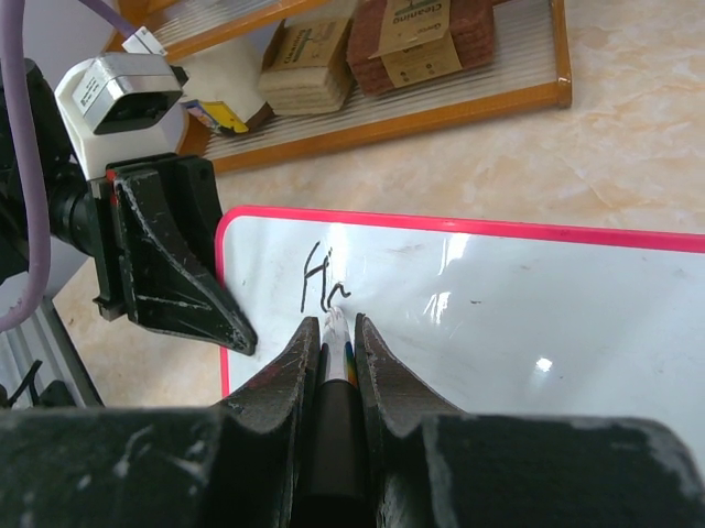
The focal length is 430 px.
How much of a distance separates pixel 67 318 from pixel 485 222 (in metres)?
0.625

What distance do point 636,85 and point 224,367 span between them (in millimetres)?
422

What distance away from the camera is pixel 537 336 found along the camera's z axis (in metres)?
0.171

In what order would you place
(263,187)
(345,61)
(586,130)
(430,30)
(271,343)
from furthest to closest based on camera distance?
(263,187) > (345,61) > (430,30) > (586,130) > (271,343)

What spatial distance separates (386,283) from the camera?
0.673 feet

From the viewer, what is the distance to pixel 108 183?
0.239 metres

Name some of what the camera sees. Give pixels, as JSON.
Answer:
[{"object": "white marker", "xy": [336, 342]}]

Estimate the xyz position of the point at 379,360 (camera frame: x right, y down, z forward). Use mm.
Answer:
(7, 23, 108)

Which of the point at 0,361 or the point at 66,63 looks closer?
the point at 66,63

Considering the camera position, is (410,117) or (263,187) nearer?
(410,117)

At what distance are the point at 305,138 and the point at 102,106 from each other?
32.2cm

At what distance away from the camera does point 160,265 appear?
254mm

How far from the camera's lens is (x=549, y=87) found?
15.48 inches

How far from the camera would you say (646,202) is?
33.5 cm

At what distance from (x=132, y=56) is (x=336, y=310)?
17.0cm

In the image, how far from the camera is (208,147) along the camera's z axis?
621 millimetres

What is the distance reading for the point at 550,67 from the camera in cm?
42.3

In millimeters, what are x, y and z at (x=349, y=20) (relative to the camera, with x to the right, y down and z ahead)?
(-3, -287, 496)
